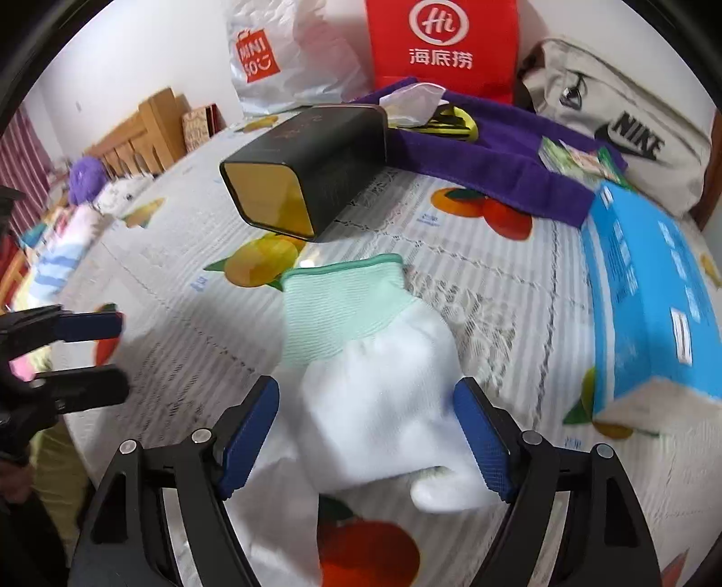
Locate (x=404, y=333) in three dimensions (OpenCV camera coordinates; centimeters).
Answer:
(1.7, 1.2, 12.5)

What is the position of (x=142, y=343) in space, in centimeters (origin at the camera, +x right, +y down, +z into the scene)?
(-16.1, 2.6, 15.1)

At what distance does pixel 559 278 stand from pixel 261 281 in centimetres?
19.8

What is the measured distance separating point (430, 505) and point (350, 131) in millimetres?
223

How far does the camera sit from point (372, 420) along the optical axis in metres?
0.104

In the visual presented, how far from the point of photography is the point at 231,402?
0.126 m

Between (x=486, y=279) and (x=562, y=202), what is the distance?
10.6 cm

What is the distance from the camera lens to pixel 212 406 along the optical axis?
0.409ft

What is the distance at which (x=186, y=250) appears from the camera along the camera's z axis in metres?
0.200

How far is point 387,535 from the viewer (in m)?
0.088

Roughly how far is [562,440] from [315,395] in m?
0.121

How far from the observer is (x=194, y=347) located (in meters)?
0.146

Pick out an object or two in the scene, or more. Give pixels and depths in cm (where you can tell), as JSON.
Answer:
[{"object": "fruit-print tablecloth", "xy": [474, 280], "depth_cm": 15.9}, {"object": "white knit glove", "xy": [374, 406], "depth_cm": 10.6}, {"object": "blue tissue pack", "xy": [650, 294]}, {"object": "grey Nike bag", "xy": [622, 131]}]

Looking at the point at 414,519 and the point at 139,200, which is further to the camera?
the point at 139,200

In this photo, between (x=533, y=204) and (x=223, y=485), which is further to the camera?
(x=533, y=204)

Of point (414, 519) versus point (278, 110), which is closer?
point (414, 519)

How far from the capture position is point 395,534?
0.088m

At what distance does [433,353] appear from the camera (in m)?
0.114
